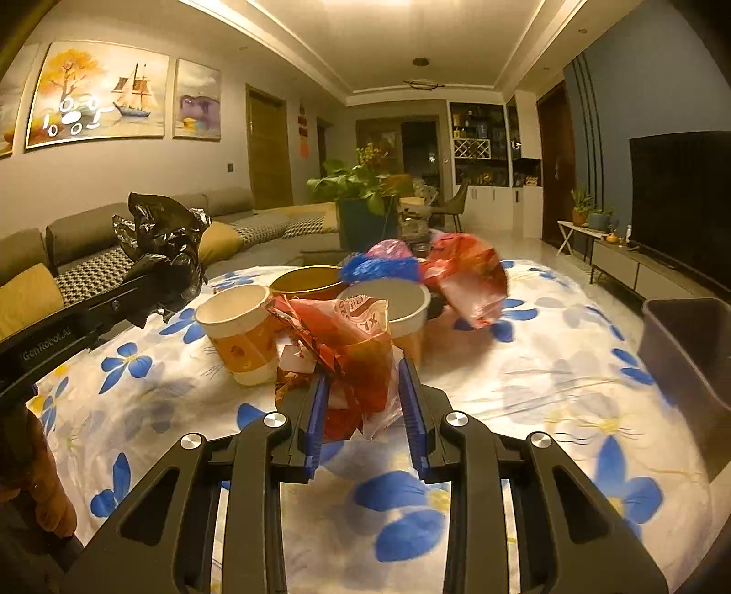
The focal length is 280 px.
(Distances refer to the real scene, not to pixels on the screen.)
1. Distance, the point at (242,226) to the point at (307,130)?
About 2.756 metres
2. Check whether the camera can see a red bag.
Yes
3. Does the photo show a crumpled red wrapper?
Yes
